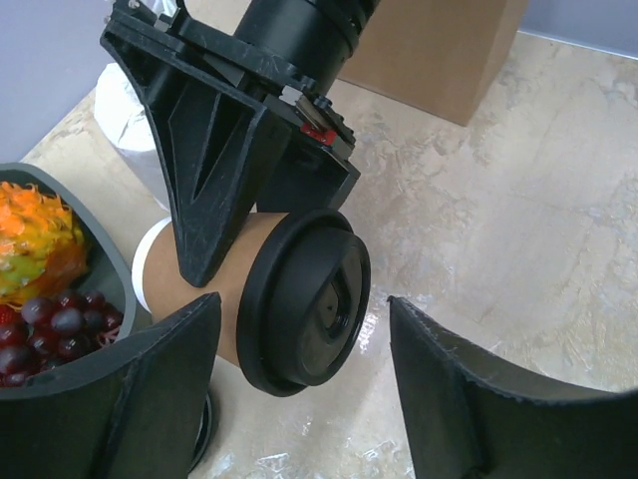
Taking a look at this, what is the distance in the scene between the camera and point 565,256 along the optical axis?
33.8 cm

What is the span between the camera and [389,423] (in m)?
0.294

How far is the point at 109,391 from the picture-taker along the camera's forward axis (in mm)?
70

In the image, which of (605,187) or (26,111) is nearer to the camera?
(605,187)

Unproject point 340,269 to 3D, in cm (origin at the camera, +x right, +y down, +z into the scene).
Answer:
(0.6, 1.2, 16.7)

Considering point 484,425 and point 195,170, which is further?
point 195,170

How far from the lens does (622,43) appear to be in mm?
465

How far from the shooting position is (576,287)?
12.83 inches

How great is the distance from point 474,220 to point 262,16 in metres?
0.262

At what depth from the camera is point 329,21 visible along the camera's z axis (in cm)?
18.3

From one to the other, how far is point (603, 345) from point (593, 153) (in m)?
0.194

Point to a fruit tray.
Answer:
[113, 273]

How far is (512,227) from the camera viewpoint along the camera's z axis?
35.6 cm

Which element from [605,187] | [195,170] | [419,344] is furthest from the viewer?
[605,187]

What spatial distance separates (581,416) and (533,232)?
0.350 meters

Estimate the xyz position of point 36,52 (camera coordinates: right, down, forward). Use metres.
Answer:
(-0.322, -0.212, 0.429)

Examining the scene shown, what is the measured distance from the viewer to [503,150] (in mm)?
394

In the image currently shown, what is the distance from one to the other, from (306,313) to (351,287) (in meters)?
0.039
